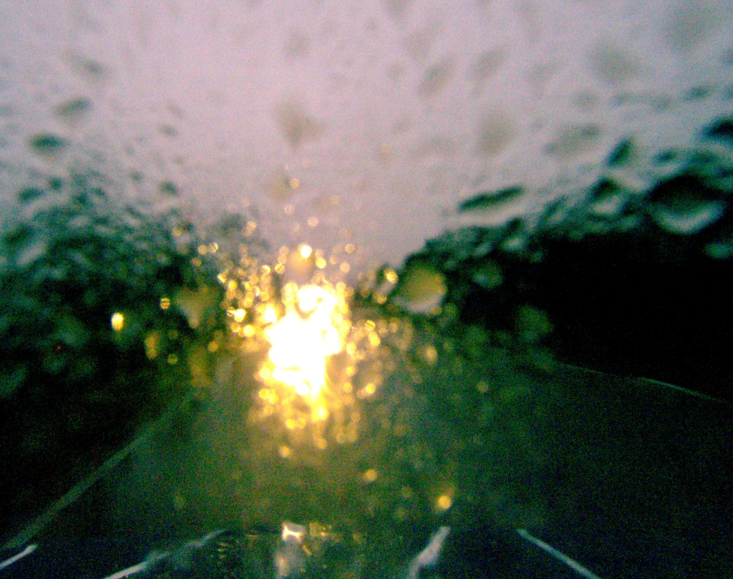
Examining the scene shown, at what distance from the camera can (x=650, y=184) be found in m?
16.8

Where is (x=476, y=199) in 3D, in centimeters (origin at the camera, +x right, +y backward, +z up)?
(625, -2814, 536)

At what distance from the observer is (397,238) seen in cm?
266

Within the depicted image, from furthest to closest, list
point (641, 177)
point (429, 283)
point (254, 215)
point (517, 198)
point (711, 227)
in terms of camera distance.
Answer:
point (254, 215) → point (429, 283) → point (517, 198) → point (641, 177) → point (711, 227)

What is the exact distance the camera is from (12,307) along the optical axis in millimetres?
40314

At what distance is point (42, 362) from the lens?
31.8 feet

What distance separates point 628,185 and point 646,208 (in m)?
1.29

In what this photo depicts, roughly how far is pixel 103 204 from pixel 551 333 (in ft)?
57.1

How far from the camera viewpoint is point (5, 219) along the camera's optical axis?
11063mm

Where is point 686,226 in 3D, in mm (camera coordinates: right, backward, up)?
(9409, -15161, 1853)

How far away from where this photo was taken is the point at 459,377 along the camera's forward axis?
9743mm

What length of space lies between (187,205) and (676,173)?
73.5 feet

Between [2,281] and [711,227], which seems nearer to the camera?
[2,281]

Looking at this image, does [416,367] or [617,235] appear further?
[617,235]

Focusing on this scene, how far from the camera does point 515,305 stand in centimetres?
2316

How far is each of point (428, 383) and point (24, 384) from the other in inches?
340

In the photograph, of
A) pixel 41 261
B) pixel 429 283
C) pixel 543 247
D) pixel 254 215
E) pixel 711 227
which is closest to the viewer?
pixel 41 261

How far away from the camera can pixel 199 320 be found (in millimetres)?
26147

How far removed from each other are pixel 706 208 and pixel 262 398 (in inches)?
523

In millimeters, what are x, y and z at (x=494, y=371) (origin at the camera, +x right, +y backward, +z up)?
(2763, -10473, -1861)

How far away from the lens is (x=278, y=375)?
9.90 meters

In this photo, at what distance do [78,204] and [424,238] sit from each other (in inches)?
1091

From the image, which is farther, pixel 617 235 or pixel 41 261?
pixel 617 235
